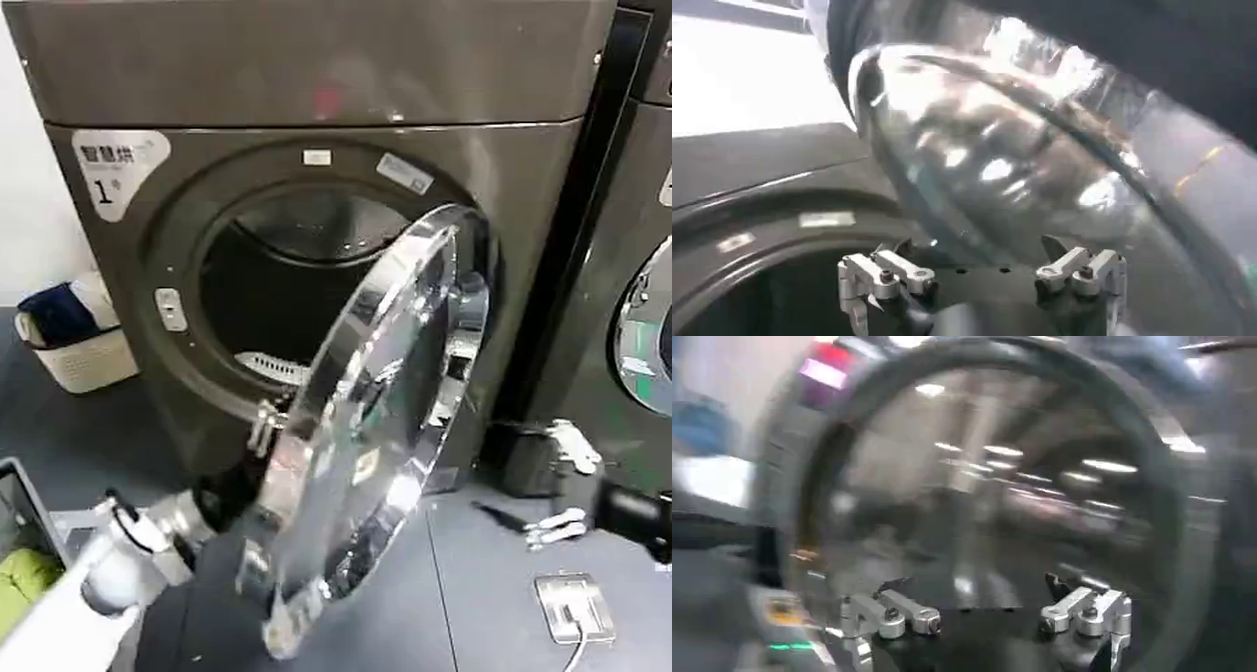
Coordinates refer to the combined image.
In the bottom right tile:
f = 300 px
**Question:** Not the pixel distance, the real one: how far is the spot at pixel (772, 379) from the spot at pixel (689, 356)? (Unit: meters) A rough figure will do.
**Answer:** 0.54 meters

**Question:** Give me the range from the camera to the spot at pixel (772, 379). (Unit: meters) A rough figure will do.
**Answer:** 2.65 meters

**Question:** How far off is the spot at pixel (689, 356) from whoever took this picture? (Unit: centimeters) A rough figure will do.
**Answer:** 237 centimeters

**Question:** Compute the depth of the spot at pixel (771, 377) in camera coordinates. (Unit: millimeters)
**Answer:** 2647 millimeters

